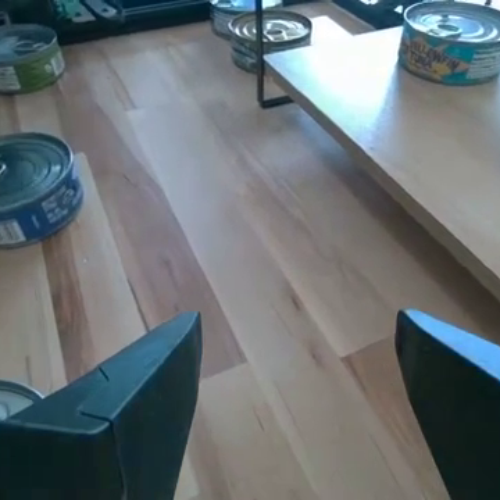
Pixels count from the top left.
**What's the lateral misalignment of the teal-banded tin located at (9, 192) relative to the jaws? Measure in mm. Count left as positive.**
167

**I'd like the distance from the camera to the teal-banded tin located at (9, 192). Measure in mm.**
276

